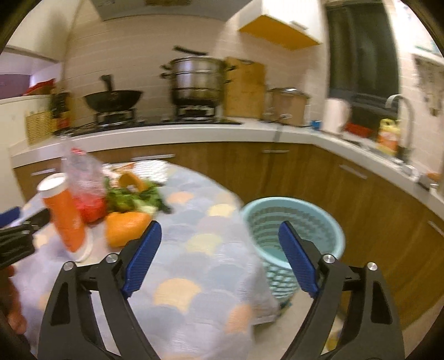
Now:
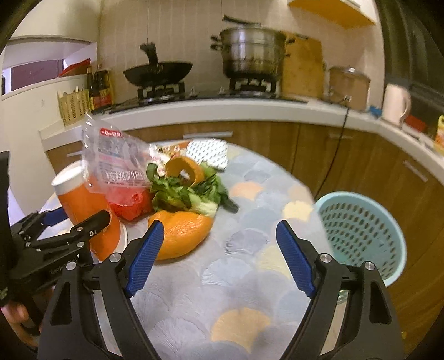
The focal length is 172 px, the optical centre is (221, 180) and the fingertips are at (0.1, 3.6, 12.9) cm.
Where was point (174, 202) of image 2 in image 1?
[122, 206]
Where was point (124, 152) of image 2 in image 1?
[87, 168]
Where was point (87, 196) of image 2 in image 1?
[68, 199]
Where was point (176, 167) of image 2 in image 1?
[125, 181]
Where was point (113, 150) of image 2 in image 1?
[80, 165]
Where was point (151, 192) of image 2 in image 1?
[106, 199]
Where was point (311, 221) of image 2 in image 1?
[233, 217]
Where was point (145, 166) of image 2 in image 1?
[102, 180]
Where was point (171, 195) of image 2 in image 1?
[121, 200]
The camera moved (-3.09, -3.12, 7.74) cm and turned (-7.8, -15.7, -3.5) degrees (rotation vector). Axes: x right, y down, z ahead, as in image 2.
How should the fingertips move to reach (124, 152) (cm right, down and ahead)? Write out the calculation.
Same point in image 1: (87, 168)
Lens distortion: too large to triangulate
Depth ≈ 19.4 cm
Right of the camera ≈ -12.6 cm
Down from the camera ≈ -3.6 cm
Offset = (right, down, depth) - fingertips = (-12.6, -3.6, 19.4) - (0.1, 3.6, 12.9) = (-12.7, -7.2, 6.5) cm
Between the fingers? no
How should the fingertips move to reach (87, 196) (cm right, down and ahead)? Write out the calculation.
Same point in image 1: (68, 199)
Lens distortion: too large to triangulate
Depth ≈ 12.9 cm
Right of the camera ≈ -13.1 cm
Down from the camera ≈ 1.6 cm
Offset = (right, down, depth) - fingertips = (-13.1, 1.6, 12.9) - (0.1, 3.6, 12.9) = (-13.2, -2.0, 0.0) cm
Between the fingers? no
